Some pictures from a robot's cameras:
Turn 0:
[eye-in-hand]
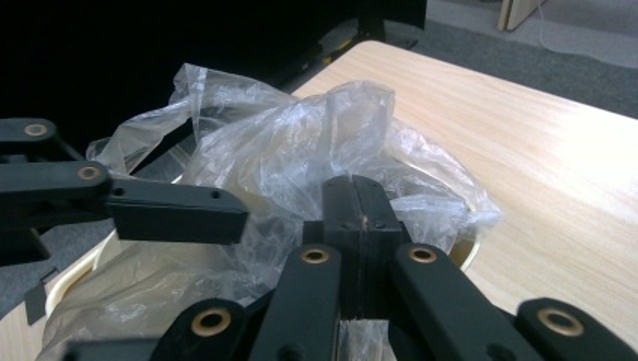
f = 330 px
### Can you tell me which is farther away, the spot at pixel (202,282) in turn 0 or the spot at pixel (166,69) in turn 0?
The spot at pixel (166,69) in turn 0.

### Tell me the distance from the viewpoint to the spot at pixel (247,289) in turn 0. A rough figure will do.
12 cm.

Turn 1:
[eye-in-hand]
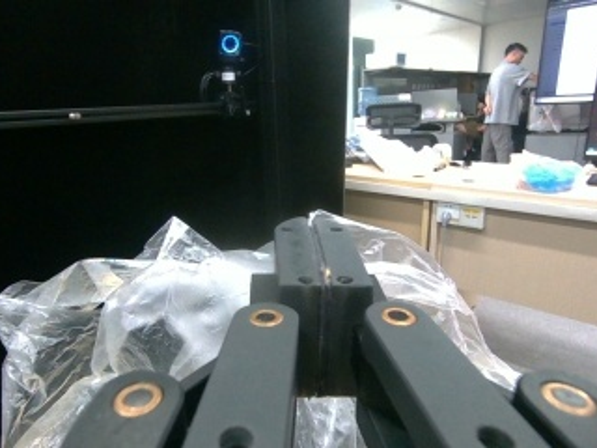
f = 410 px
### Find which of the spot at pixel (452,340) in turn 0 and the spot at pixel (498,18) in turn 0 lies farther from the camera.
The spot at pixel (498,18) in turn 0.

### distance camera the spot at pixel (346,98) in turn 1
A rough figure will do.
130 cm.

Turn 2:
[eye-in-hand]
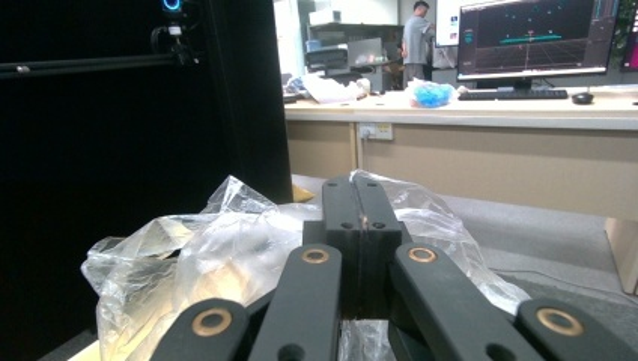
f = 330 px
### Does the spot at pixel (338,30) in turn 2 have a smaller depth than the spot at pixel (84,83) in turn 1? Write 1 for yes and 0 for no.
0

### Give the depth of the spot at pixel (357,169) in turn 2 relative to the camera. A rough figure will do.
176 cm.

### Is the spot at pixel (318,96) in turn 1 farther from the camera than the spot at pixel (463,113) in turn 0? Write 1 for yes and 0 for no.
1

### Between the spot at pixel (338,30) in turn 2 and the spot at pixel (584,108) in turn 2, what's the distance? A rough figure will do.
468 cm.

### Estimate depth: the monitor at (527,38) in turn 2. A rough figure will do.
151 cm.

